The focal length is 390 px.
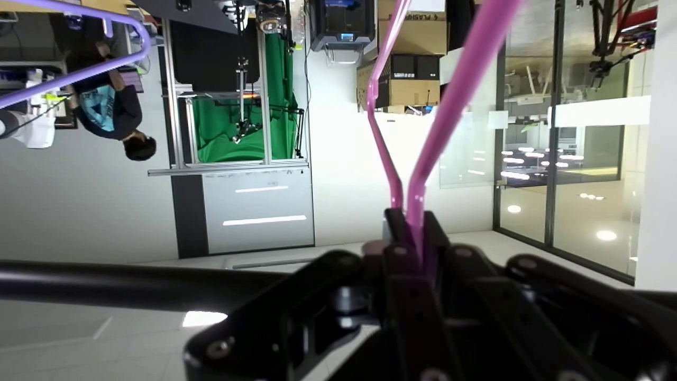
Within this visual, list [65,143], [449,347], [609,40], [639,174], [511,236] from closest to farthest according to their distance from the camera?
[449,347] → [609,40] → [639,174] → [65,143] → [511,236]

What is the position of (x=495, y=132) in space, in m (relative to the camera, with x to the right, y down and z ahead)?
(1.873, -0.728, 4.684)

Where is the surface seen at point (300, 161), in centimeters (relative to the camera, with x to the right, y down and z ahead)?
(-39.6, -31.1, 386.2)

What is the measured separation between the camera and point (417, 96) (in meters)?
3.891

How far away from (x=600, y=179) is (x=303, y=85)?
304.2cm

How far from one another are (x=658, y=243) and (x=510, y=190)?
2577 millimetres

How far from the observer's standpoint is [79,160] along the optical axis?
3855 millimetres

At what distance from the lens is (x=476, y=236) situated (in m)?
4.792

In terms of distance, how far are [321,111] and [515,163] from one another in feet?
7.746

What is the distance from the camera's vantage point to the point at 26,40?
11.027 feet

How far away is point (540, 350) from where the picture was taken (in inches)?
3.01

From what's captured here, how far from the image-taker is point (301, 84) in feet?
13.109

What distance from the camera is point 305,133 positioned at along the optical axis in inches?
157.77

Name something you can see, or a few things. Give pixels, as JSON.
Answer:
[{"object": "pink hanger", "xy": [444, 127]}]

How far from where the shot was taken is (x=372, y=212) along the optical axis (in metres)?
4.514

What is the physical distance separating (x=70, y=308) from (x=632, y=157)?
4.904m

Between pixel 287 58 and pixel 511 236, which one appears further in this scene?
pixel 511 236

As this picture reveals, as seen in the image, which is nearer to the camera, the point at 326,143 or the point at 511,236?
the point at 326,143
